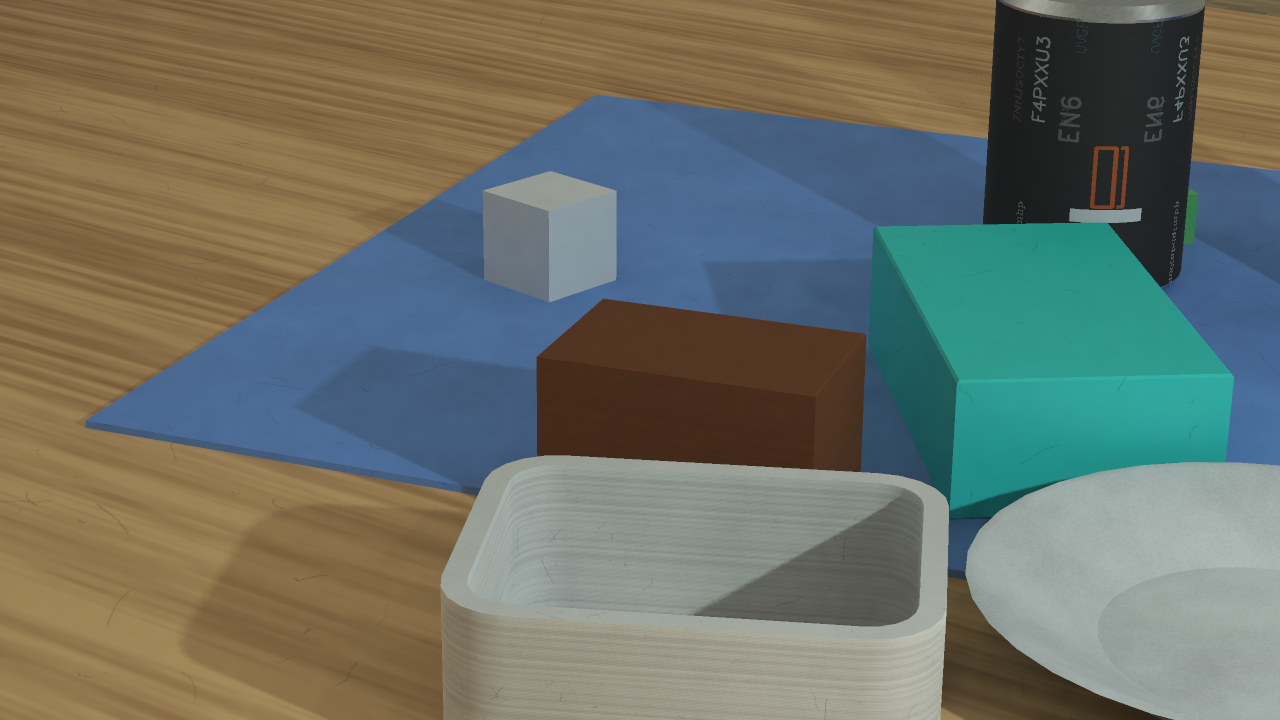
[request] What's the camera's distance to the tray at (695, 569)?
[reply] 0.665 m
[request] At what distance from the camera does point (1241, 364) appear?
[reply] 0.851 m
[request] From where the camera is, is point (562, 714) the more distant one compared to point (742, 390)? (yes/no)
[reply] No
[request] Which object, point (490, 308) or the box at (1037, 359), has more distance to the camera?
[reply] Point (490, 308)
[request] Estimate the distance between the camera and point (659, 528).
[reply] 0.662 m
[request] Say how far the tray at (695, 569) is from the box at (1037, 359).
[reply] 0.134 m
